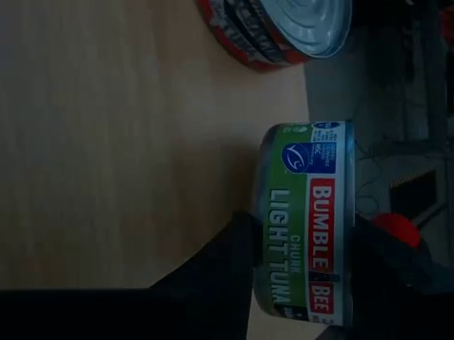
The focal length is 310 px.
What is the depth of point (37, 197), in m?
0.09
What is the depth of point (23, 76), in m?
0.09
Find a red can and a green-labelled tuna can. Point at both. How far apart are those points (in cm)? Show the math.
Red can: pixel (271, 29), depth ≈ 12.8 cm
Green-labelled tuna can: pixel (305, 222), depth ≈ 9.2 cm
Difference across the image ≈ 7.5 cm
Depth difference = 12.8 - 9.2 = 3.6 cm
Total distance = sqrt(difference across the image^2 + depth difference^2) = sqrt(7.5^2 + 3.6^2) = 8.3 cm
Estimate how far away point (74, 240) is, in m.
0.10
